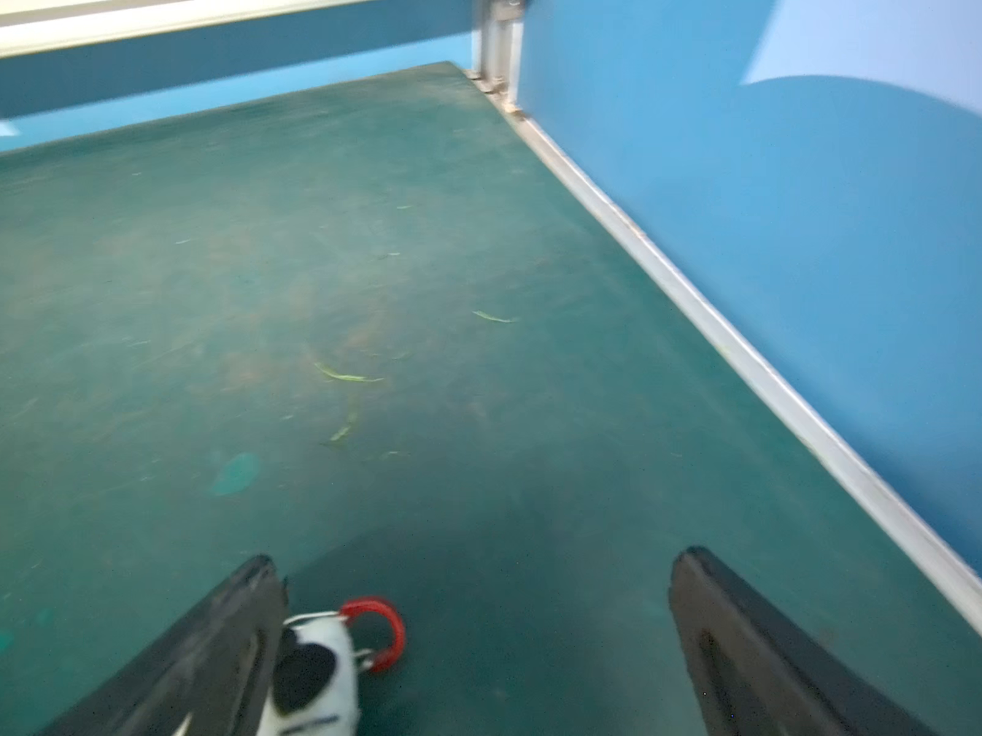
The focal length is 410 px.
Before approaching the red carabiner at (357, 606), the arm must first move 4.1 cm to the left and 6.0 cm down.
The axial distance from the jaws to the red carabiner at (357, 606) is 3.3 cm.
